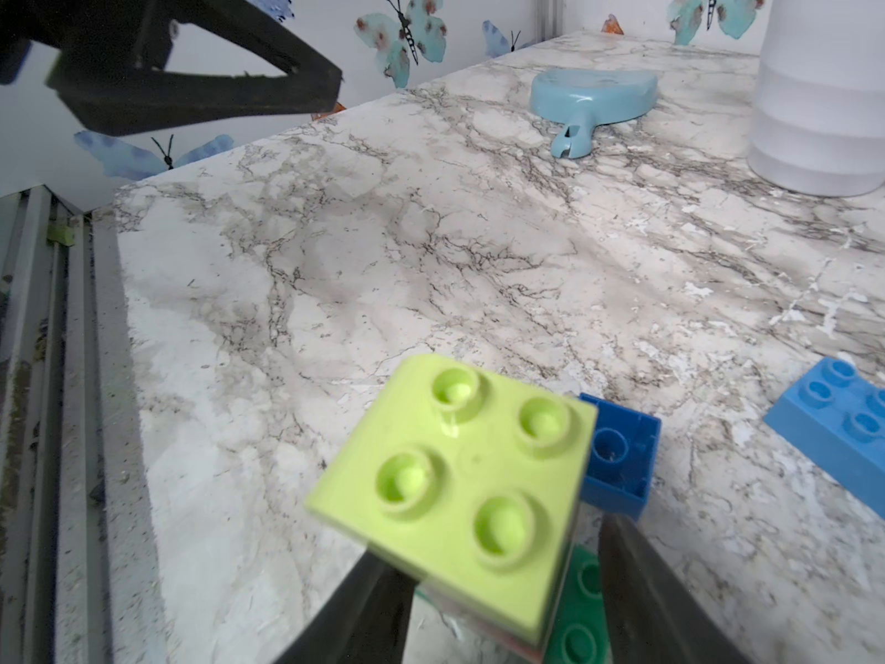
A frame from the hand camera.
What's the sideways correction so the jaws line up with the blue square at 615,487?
right: 4.1 cm
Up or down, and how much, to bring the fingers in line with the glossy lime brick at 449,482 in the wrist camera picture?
up: 4.2 cm
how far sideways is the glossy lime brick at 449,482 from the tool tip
left: 0.8 cm
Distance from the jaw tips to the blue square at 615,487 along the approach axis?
approximately 3.3 cm
